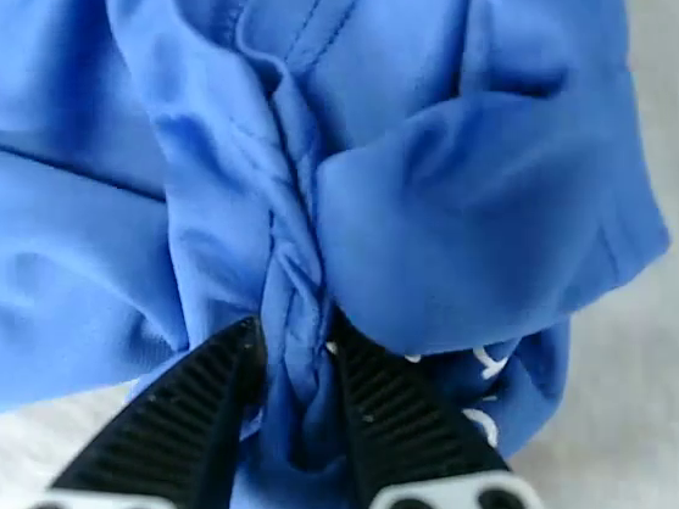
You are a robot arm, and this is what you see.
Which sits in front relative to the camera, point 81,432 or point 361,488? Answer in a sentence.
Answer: Checking point 81,432 against point 361,488, the one with less depth is point 361,488.
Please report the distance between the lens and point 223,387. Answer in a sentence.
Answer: The z-distance from the camera to point 223,387 is 0.101 m.
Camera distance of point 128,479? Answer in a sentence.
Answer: Seen from the camera, point 128,479 lies at a depth of 0.081 m.
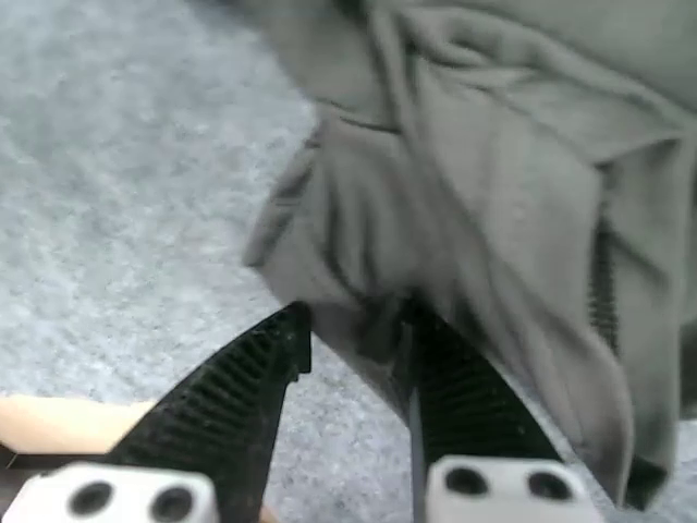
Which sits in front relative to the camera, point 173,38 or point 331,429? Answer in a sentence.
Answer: Checking point 173,38 against point 331,429, the one with less depth is point 173,38.
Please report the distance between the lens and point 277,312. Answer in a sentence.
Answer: The z-distance from the camera to point 277,312 is 0.124 m.
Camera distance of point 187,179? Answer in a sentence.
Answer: Seen from the camera, point 187,179 lies at a depth of 0.114 m.
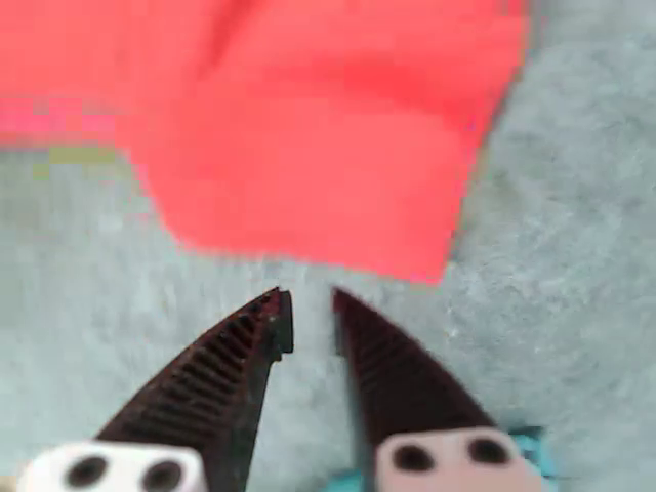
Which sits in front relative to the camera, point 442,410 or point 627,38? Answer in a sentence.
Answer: Checking point 442,410 against point 627,38, the one with less depth is point 442,410.
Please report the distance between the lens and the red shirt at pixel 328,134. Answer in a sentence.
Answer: The z-distance from the camera to the red shirt at pixel 328,134 is 0.173 m.
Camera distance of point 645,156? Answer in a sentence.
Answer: Seen from the camera, point 645,156 lies at a depth of 0.173 m.
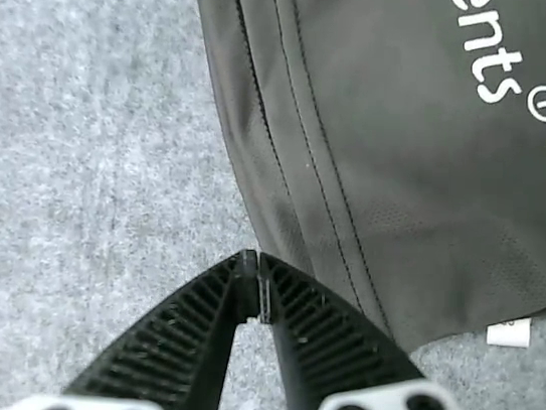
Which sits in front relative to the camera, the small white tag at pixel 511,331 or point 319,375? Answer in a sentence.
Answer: Checking the small white tag at pixel 511,331 against point 319,375, the one with less depth is point 319,375.
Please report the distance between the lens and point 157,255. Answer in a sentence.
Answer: The z-distance from the camera to point 157,255 is 0.164 m.
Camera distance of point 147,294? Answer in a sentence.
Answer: Seen from the camera, point 147,294 lies at a depth of 0.166 m.
